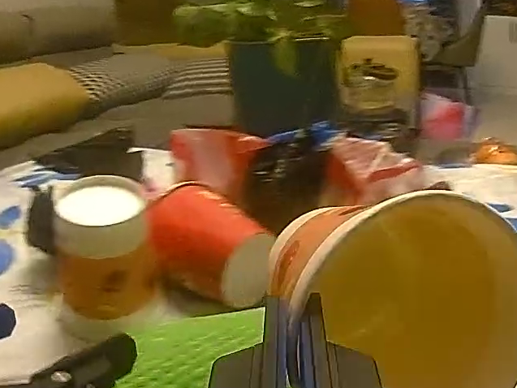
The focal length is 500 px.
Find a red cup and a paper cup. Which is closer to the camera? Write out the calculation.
Red cup: pixel (210, 243), depth ≈ 30.1 cm
Paper cup: pixel (101, 229), depth ≈ 25.4 cm
Compare the depths: 25.4 < 30.1
Closer: paper cup
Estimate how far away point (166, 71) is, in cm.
239.9
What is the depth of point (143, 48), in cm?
267.0
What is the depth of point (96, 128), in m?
1.72
